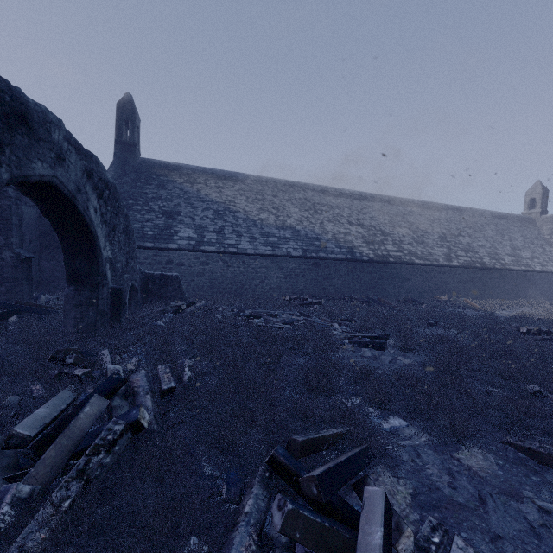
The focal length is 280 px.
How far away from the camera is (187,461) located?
9.65 ft

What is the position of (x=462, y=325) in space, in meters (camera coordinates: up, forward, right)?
(-1.83, 10.38, 6.99)

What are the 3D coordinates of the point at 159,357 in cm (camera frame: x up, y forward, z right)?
(-169, 580, -246)

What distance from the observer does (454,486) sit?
3.10 meters

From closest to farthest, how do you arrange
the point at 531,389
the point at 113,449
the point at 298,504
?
the point at 298,504, the point at 113,449, the point at 531,389

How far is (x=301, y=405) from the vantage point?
432 centimetres

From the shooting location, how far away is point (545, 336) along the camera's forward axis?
31.3ft

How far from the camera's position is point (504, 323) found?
1130 centimetres

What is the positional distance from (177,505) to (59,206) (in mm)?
6024

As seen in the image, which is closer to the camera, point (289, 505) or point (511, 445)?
point (289, 505)

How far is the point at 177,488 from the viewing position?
8.49 ft

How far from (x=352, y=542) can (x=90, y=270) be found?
301 inches

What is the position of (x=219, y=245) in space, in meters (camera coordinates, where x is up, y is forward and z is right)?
(1.68, 15.12, -3.09)

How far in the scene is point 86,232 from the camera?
260 inches

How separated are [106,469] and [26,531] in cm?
57

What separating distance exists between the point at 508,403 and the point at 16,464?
678 cm

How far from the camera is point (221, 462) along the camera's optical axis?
313 cm

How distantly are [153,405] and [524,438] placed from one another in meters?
5.19

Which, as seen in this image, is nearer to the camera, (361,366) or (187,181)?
(361,366)

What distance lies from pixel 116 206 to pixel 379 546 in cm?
907

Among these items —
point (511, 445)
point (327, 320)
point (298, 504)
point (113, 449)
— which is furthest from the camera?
point (327, 320)

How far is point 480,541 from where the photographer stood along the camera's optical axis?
248 centimetres

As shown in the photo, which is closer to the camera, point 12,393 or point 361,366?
point 12,393
